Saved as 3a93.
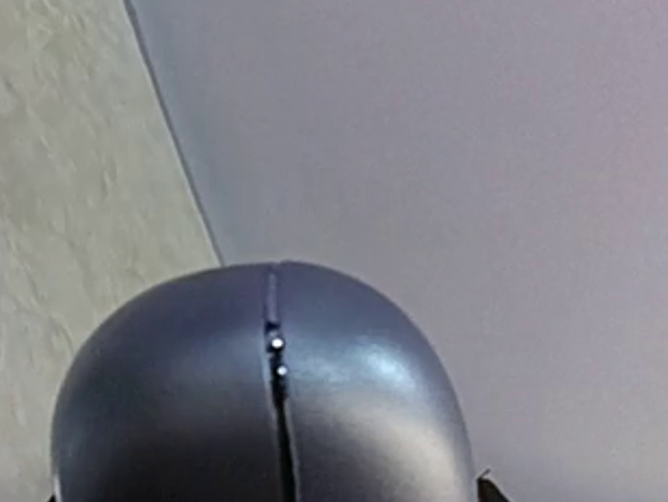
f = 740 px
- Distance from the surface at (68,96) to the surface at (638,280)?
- Measured point to point, the surface at (638,280) and the surface at (68,96) are 493 mm apart.
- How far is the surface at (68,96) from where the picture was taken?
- Measured from the camera, the surface at (68,96) is 590 mm away.
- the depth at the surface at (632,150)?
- Seen from the camera, the surface at (632,150) lies at a depth of 547 mm.
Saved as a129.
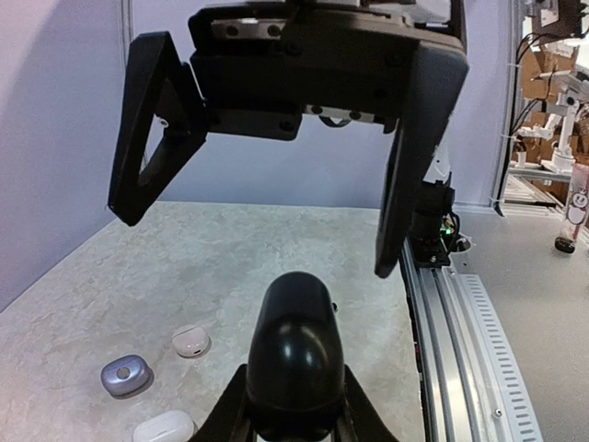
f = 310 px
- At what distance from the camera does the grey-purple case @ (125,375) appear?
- Looking through the camera, the grey-purple case @ (125,375) is about 298 mm away.
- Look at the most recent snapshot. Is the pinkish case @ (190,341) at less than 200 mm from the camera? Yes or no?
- no
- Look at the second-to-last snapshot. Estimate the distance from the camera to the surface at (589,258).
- Relative to the camera, the surface at (589,258) sits at a depth of 566 mm.
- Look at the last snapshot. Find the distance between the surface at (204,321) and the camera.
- The camera sees the surface at (204,321) at a depth of 422 mm.
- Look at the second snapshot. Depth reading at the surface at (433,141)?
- The z-distance from the camera to the surface at (433,141) is 87 mm.
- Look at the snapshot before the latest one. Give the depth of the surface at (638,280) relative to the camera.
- Relative to the camera, the surface at (638,280) sits at a depth of 548 mm.
